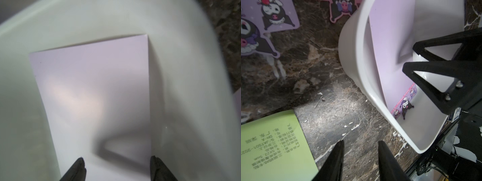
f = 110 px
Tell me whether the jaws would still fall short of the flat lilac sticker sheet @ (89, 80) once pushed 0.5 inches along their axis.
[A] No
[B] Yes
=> B
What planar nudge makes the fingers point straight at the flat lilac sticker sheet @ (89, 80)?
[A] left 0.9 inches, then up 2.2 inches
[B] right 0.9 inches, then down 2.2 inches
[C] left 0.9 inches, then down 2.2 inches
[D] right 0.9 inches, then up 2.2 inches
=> A
